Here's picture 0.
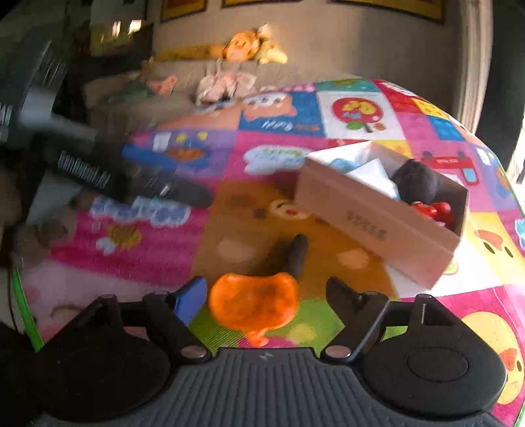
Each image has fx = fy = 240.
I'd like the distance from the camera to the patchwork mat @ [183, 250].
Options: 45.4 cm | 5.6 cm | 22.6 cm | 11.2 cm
22.6 cm
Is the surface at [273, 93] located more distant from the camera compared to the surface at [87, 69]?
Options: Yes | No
No
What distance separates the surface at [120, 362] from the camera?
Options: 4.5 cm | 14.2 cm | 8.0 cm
4.5 cm
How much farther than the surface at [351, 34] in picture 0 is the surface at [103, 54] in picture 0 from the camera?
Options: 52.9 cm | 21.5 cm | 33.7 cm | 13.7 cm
52.9 cm
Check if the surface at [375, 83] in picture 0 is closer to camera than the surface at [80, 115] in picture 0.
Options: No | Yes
Yes
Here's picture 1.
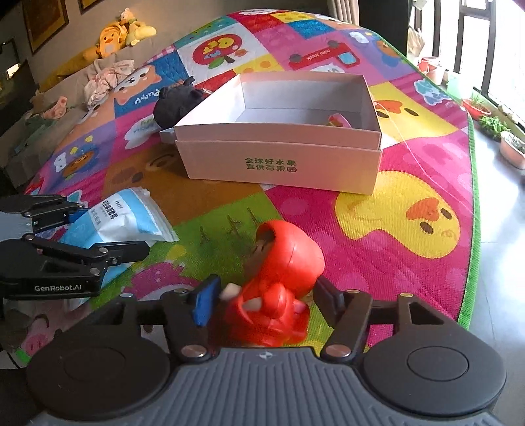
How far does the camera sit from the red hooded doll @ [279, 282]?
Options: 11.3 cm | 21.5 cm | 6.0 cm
11.3 cm
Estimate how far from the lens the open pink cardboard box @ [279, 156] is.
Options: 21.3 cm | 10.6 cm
21.3 cm
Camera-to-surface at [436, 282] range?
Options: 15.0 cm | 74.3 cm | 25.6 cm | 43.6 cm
15.0 cm
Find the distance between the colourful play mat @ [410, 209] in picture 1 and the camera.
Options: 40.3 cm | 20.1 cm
20.1 cm
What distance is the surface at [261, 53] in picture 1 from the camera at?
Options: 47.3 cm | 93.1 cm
47.3 cm
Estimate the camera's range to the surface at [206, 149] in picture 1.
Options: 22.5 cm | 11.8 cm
22.5 cm
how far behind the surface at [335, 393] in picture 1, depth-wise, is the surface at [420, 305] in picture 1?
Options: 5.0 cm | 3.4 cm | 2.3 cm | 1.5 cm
3.4 cm
